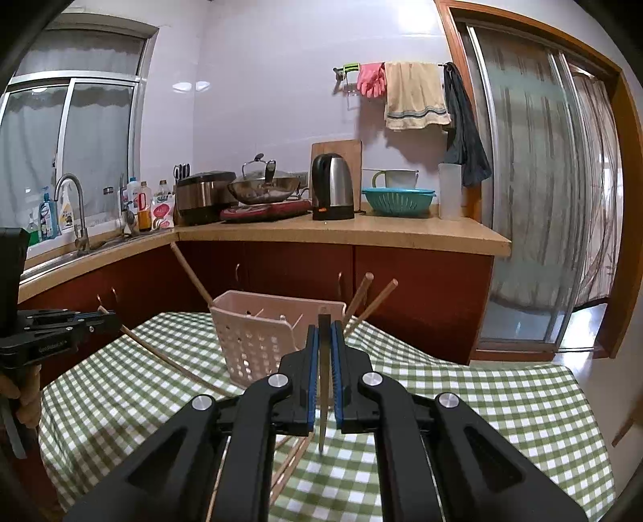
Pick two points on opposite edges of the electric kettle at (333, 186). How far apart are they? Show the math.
Actual span ≈ 14.2 cm
Opposite edges: (310, 187), (352, 186)
Span in pixels = sqrt((352 - 310)^2 + (187 - 186)^2) = 42 px
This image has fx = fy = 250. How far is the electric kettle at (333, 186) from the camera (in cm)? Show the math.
Depth = focal length * actual span / span in pixels = 250 * 14.2 / 42 = 84.5 cm
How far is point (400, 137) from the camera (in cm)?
98.6
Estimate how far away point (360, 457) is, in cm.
22.9
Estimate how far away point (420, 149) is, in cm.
97.0
